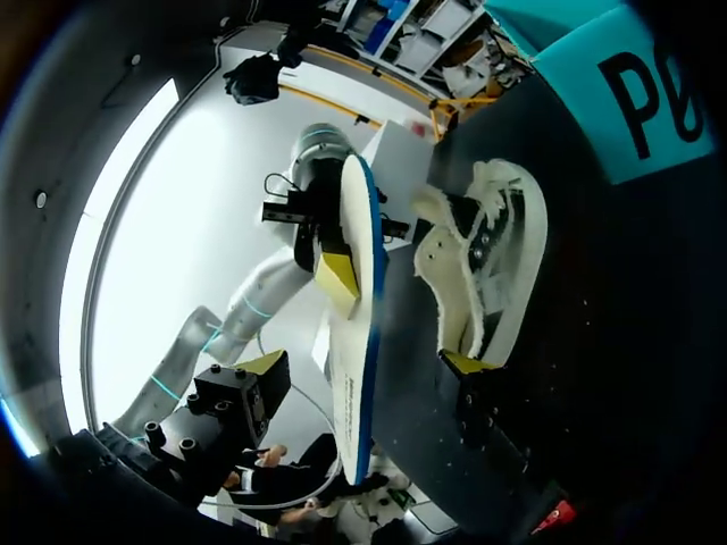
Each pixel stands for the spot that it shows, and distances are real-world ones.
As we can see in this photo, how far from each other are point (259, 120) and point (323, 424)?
8.110 feet

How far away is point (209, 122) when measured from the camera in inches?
54.86

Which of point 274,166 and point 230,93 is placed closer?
point 230,93

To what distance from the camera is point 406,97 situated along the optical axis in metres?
1.787

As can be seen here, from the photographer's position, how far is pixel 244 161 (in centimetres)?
150.0

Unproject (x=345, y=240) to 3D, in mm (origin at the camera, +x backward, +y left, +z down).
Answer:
(-169, 13, -21)

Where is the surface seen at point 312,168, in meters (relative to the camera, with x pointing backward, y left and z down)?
(-0.222, 0.052, -0.102)

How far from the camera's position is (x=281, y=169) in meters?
1.590

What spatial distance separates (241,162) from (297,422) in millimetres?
2009

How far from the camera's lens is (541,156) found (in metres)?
0.227

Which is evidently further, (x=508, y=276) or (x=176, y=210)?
(x=176, y=210)

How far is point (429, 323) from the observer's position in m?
0.355

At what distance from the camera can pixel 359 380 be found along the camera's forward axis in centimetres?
11.9

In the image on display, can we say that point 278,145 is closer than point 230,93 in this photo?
No

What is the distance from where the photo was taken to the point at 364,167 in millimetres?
137

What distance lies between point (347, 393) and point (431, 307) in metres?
0.257

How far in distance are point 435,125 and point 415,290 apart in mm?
1984

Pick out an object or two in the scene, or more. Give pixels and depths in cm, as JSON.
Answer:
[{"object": "insole", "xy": [354, 329], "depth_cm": 13.7}, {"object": "shoe", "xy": [489, 256], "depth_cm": 19.2}]
